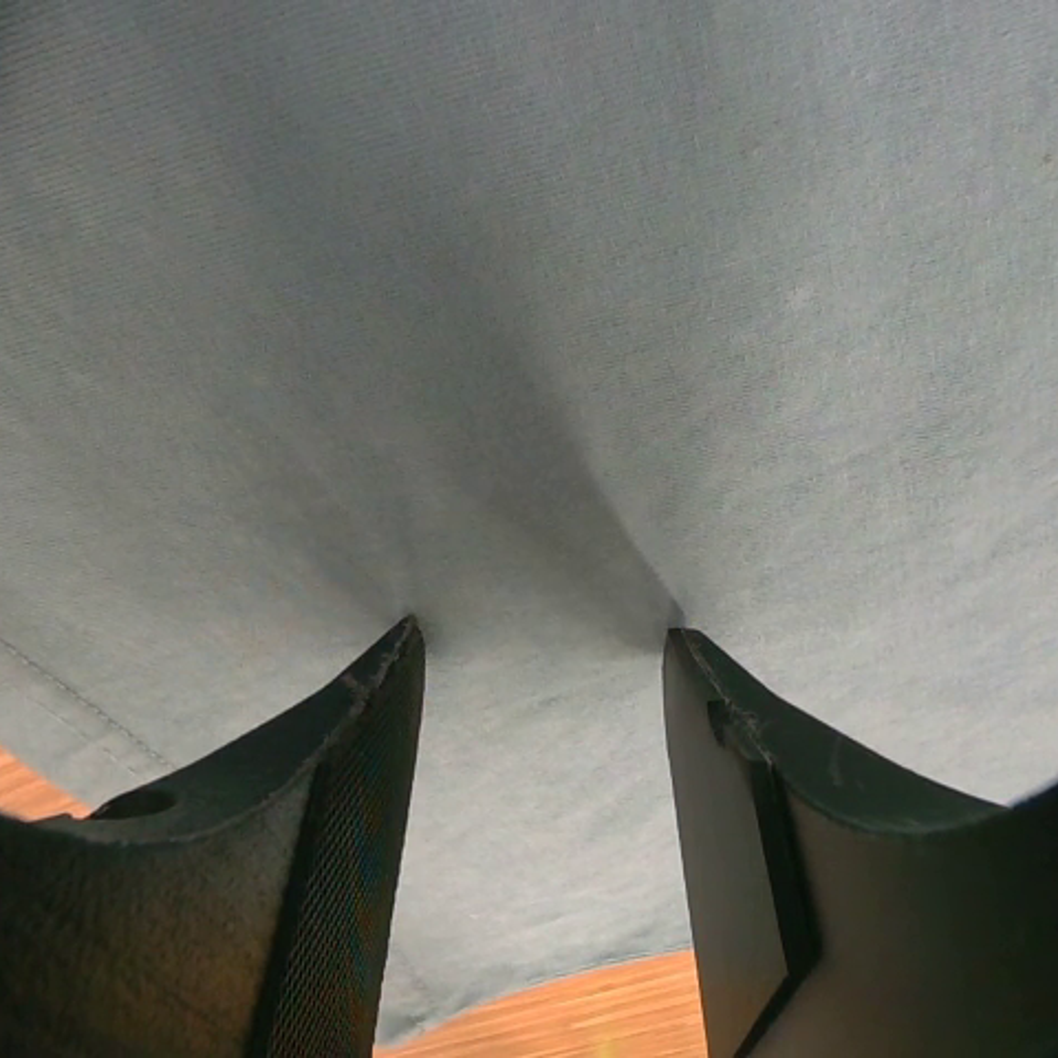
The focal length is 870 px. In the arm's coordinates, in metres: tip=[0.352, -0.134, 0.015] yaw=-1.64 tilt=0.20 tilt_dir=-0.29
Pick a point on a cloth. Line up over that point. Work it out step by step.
Cloth: at (827, 336)
Spot straight below the gripper: (548, 628)
Gap right in the image ≈ 0.037 m
Gap up in the image ≈ 0.057 m
Image right, in the arm's axes = (cos(yaw), sin(yaw)) = (cos(-1.64), sin(-1.64)) = (-0.069, -0.998)
Image up, in the arm's axes = (-sin(yaw), cos(yaw)) = (0.998, -0.069)
Move = gap right * image right + gap up * image up = 0.037 * (-0.069, -0.998) + 0.057 * (0.998, -0.069) = (0.054, -0.041) m
Target = tip + move = (0.352, -0.134) + (0.054, -0.041) = (0.406, -0.175) m
Length of the move = sqrt(0.054^2 + (-0.041)^2) = 0.068 m
Lined up before the move (within 0.02 m)? 0.068 >= 0.02, so no
